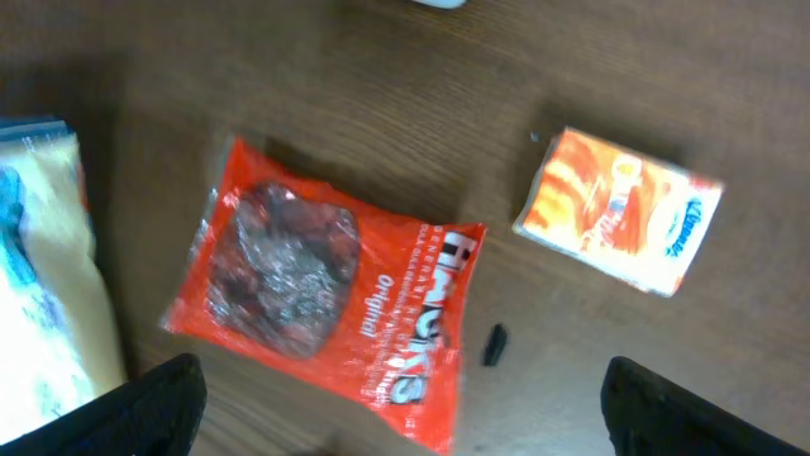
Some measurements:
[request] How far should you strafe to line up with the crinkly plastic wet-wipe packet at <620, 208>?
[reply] 9.7 centimeters to the right
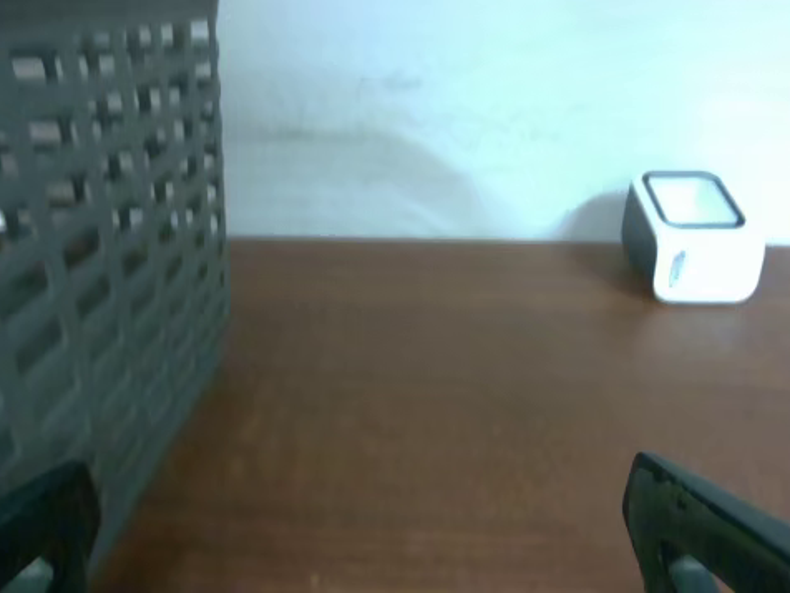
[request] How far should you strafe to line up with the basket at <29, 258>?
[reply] 11.7 centimeters to the left
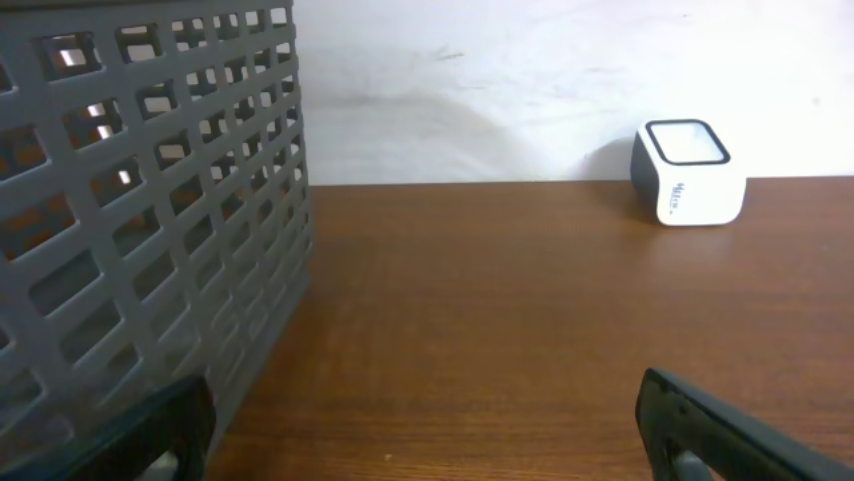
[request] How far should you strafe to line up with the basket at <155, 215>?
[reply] 12.2 centimeters to the left
